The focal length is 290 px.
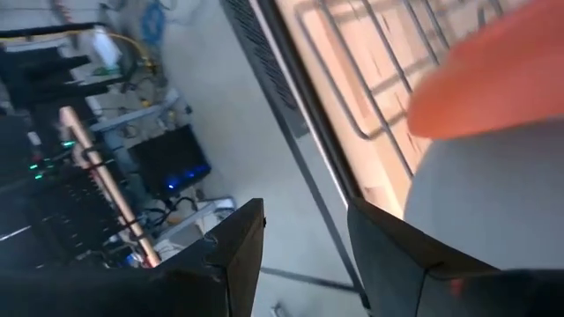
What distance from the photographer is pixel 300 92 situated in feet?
1.346

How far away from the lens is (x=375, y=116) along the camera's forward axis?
368 mm

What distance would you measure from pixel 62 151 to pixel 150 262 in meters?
1.135

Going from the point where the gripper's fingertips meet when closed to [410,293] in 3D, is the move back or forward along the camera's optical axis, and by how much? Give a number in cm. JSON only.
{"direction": "back", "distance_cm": 4.3}

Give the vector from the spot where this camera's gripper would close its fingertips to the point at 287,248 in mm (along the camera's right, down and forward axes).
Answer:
(18, 673, 2149)

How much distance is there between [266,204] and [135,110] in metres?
1.574

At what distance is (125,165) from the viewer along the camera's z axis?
7.277 feet

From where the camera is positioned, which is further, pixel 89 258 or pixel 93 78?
pixel 93 78

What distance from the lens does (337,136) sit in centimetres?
42.3

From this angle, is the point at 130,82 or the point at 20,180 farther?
the point at 130,82

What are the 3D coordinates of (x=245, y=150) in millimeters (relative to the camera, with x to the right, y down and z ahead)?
(-282, -82, 2079)

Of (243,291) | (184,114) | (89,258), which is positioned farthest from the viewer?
(184,114)

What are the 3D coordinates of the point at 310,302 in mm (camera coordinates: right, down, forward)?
(221, 1182, 2378)

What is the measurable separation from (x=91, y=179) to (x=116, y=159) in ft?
0.830

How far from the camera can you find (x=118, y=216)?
2014 millimetres

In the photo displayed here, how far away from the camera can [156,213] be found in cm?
237.3

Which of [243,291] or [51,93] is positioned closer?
[243,291]

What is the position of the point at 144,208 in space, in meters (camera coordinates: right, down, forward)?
(-1.140, 0.381, 2.310)

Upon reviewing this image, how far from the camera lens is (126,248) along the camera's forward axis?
2.160 m

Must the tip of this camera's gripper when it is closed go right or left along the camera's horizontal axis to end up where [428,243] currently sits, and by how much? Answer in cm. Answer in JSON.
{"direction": "right", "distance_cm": 2.5}

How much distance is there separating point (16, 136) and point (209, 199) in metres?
1.560

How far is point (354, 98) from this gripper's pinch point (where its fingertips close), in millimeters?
299

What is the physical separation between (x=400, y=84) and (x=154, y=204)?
2.444 meters

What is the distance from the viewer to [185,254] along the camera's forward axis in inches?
2.45

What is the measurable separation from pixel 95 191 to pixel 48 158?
0.573 meters

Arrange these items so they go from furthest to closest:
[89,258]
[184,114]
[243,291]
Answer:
[184,114]
[89,258]
[243,291]

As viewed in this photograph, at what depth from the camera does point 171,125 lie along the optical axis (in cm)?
259.0
